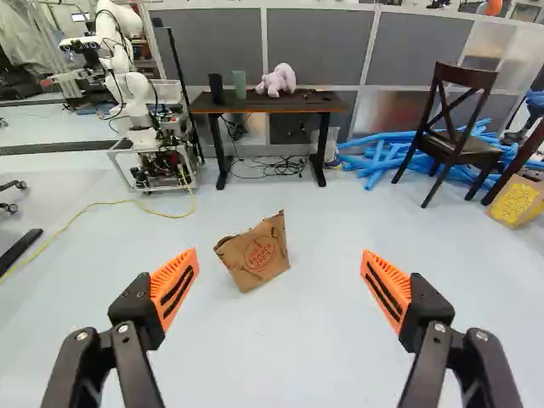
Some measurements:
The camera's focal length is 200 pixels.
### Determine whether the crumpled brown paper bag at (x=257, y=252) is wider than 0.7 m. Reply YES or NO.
NO

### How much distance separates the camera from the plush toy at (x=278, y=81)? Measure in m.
1.508 m

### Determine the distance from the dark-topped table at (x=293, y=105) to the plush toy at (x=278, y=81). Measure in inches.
11.6 in

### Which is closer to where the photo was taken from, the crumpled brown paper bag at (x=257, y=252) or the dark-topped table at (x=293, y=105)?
The crumpled brown paper bag

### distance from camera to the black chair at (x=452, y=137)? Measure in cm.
131.4 cm

